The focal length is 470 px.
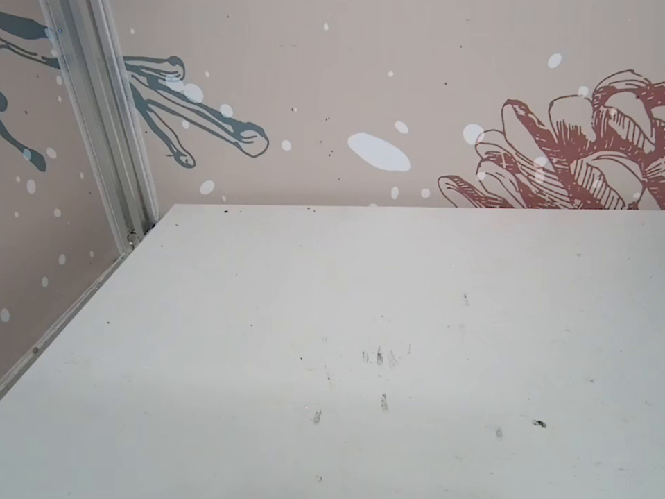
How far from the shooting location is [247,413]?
26.3 centimetres

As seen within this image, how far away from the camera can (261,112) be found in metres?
0.479

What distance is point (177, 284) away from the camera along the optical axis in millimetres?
380

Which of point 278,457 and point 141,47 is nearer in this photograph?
point 278,457

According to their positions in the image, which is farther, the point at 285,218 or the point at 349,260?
the point at 285,218

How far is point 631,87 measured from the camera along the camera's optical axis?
0.435m

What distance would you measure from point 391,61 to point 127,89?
0.863ft

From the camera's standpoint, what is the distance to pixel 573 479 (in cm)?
22.4

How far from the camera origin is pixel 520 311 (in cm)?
33.6

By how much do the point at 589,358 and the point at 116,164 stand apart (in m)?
0.454

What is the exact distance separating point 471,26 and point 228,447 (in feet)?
1.241

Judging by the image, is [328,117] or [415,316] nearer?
[415,316]

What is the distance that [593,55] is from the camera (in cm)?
42.8

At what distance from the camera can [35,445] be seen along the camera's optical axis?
247 mm

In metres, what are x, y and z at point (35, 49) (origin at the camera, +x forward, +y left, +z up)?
(0.408, 0.257, 0.159)

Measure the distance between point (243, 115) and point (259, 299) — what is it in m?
0.206

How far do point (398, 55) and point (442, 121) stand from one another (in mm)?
71

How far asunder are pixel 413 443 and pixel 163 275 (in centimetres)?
25.1

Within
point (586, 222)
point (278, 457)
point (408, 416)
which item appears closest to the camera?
point (278, 457)

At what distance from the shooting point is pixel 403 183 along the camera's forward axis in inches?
19.42

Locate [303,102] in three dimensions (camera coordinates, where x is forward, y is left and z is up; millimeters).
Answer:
(471, 30, 132)

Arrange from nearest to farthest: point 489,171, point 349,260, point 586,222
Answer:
point 349,260 < point 586,222 < point 489,171

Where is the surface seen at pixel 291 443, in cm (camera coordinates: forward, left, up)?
(24.5, 2.3, -9.9)
